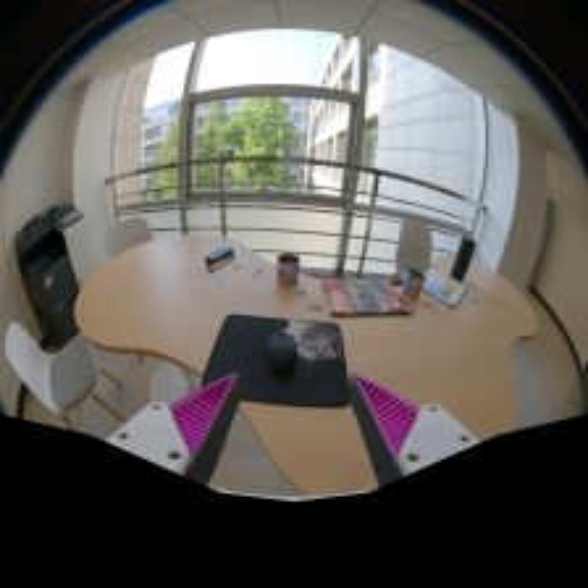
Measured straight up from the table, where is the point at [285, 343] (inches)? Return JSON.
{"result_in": 2.1}
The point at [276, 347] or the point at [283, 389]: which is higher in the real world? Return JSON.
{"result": "point at [276, 347]"}
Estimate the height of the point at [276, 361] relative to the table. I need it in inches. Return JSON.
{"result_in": 1.4}
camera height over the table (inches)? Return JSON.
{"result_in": 15.5}
